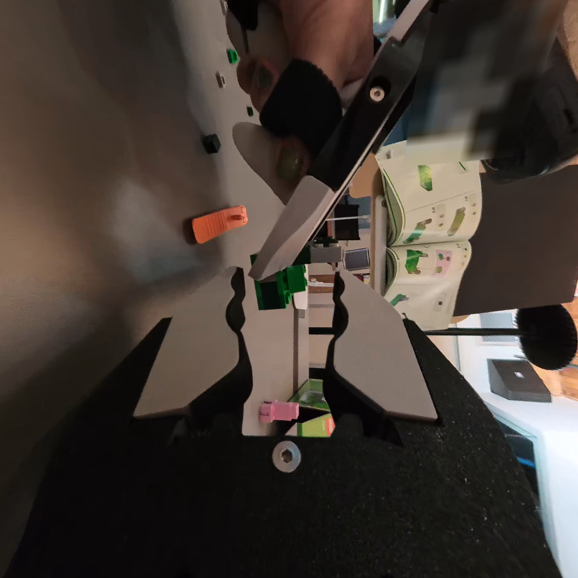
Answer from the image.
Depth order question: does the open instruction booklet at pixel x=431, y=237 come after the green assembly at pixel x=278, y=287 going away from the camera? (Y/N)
Y.
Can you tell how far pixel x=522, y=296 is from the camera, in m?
0.526m from the camera.
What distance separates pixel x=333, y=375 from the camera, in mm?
71mm or so.
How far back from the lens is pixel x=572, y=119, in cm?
Pixel x=572, y=119 sits about 10.9cm away.
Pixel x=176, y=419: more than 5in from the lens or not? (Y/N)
N.
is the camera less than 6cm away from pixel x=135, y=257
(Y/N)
N.
